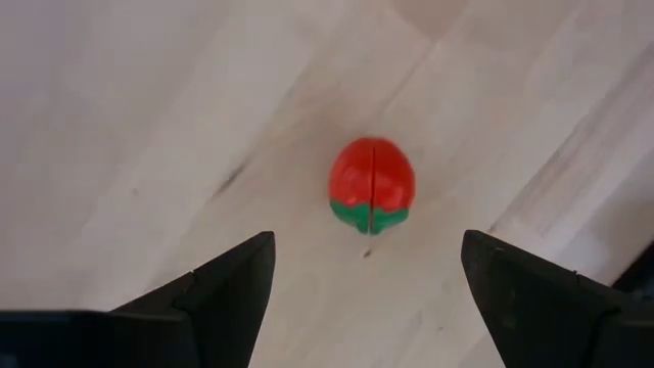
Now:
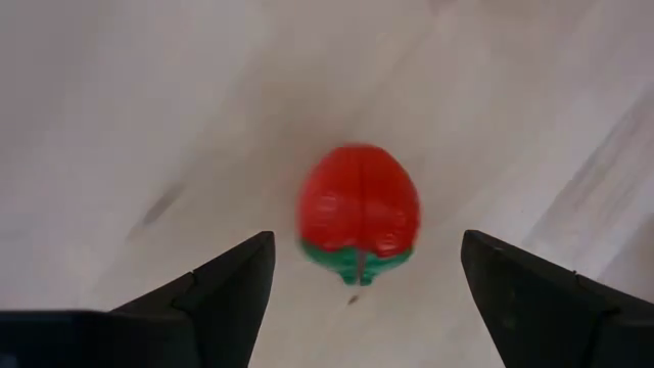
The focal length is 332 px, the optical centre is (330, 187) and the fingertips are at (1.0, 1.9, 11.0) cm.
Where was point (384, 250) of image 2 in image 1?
[388, 208]
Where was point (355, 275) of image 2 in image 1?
[366, 227]
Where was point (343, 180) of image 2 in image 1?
[361, 161]
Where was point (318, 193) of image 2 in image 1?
[344, 169]
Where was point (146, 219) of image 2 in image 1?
[225, 183]
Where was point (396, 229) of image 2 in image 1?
[397, 196]
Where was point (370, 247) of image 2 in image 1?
[378, 205]
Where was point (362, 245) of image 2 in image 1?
[372, 206]
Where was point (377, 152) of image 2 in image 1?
[386, 143]
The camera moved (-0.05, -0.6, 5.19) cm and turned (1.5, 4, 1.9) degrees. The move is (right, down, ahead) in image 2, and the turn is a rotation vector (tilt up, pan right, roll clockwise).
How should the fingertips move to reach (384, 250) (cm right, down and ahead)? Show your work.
In image 1: (388, 208)
Lens distortion: small
Corrected for the turn = (388, 208) rotated by (-1.5, -4, -1.9) degrees = (365, 215)
Disparity in y = 215 - 250 = -35 px
Pixels from centre = 215 - 187 = 28 px
Depth = (focal length × move down - pixels from centre × move ahead) / disparity = (332 × (-0.6) - 28 × 5.19) / (-35) = (-199.2 - 145.32) / (-35) = -344.52 / (-35) = 9.8 cm
Right of the camera = (x - centre x) × depth / focal length = (384 - 330) × 9.8 / 332 = 1.6 cm
Down from the camera = (y - centre y) × depth / focal length = (250 - 187) × 9.8 / 332 = 1.9 cm
From the fingertips = (right, down, depth) - fingertips = (1.6, 1.9, 9.8) - (1.0, 1.9, 11.0) = (0.6, 0.0, -1.2) cm
Between the fingers? yes
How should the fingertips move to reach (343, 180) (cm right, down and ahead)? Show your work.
In image 1: (361, 161)
Lens distortion: small, but the shift is too small to rely on once the turn is undone
Depth ≈ 10.5 cm
Right of the camera = (x - centre x) × depth / focal length = (343 - 330) × 10.5 / 332 = 0.4 cm
Down from the camera = (y - centre y) × depth / focal length = (180 - 187) × 10.5 / 332 = -0.2 cm
From the fingertips = (right, down, depth) - fingertips = (0.4, -0.2, 10.5) - (1.0, 1.9, 11.0) = (-0.6, -2.1, -0.5) cm
Between the fingers? no
